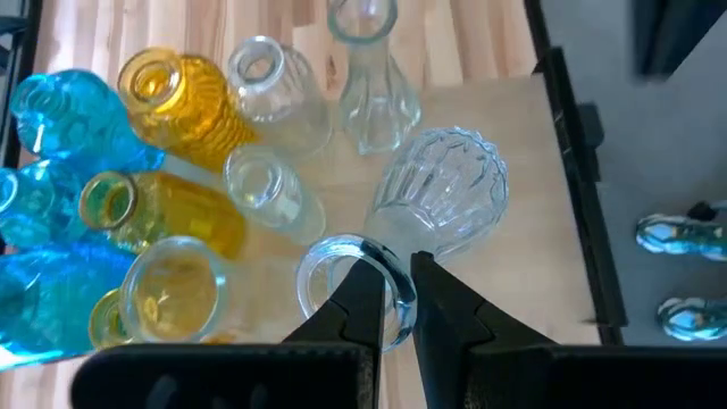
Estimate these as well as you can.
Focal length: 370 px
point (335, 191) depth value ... 30.3 centimeters
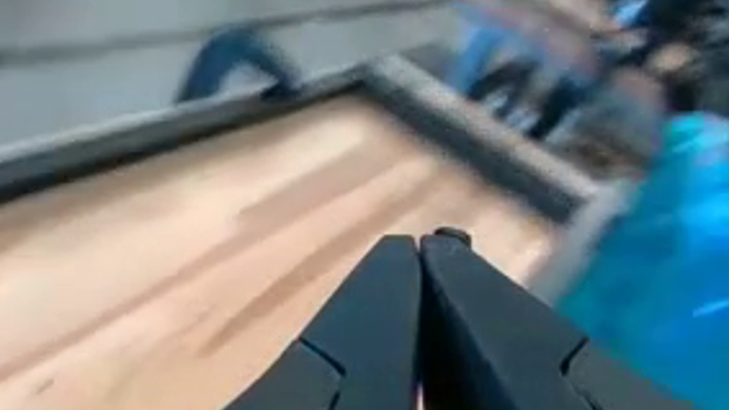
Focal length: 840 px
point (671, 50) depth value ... 189.6 centimeters
